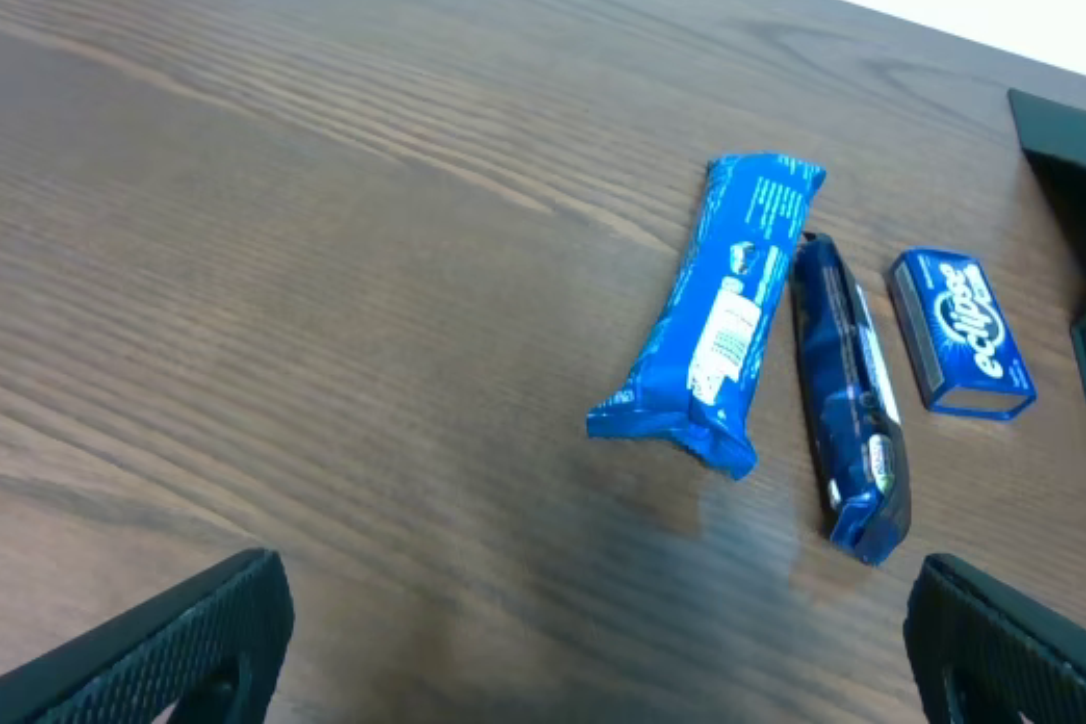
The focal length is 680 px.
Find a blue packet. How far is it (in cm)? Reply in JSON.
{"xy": [679, 402], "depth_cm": 21.7}
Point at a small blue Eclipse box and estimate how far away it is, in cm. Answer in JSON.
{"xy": [974, 381], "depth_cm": 26.5}
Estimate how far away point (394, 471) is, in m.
0.225
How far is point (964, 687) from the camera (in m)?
0.082
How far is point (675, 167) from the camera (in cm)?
35.3
